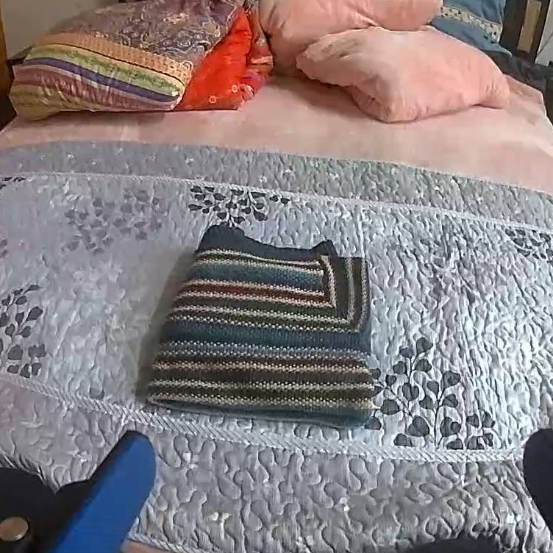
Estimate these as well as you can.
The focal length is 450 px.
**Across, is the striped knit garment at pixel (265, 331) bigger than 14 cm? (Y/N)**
Y

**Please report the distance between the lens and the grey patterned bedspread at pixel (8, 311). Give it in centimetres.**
Roughly 56.2 cm from the viewpoint.

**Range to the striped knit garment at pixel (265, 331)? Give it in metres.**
Approximately 0.530 m.

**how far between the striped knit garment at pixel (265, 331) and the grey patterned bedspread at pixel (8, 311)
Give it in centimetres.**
Just about 42.7 cm.

